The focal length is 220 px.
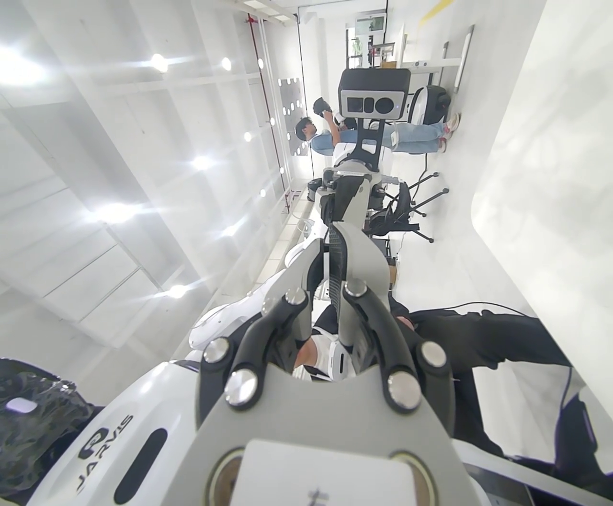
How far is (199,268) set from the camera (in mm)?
3725

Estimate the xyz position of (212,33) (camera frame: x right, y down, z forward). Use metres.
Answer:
(-1.991, -3.599, 3.797)

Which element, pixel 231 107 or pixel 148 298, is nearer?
pixel 148 298

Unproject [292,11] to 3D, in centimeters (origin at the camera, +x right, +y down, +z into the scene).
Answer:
(-75.1, -516.3, 491.3)

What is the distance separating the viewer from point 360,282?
0.087 metres

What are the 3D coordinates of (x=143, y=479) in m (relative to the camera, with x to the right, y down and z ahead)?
(-0.232, 0.311, 0.270)

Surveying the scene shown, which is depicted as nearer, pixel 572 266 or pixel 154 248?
pixel 572 266

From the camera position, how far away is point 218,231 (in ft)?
13.330

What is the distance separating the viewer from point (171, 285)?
11.219 ft

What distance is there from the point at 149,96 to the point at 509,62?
4.008 meters

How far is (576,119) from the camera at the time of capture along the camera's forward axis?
0.665 ft

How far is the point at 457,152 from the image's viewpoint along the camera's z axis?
200.0 cm

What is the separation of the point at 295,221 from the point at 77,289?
14.383 feet

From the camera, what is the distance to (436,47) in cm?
262.4

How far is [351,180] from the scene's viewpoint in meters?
0.193

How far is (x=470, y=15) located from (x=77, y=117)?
412.4 centimetres

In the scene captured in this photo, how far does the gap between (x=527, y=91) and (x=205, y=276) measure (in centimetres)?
441.1

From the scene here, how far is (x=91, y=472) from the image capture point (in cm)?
25.9

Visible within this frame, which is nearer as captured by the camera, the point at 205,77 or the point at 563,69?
the point at 563,69

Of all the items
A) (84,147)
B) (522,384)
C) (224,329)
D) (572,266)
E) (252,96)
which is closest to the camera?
(572,266)

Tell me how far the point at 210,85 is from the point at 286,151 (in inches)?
94.00

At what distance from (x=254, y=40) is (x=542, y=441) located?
23.025 ft

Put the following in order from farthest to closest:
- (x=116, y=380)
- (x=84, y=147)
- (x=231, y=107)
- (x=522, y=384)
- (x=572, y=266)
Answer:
(x=231, y=107), (x=116, y=380), (x=84, y=147), (x=522, y=384), (x=572, y=266)
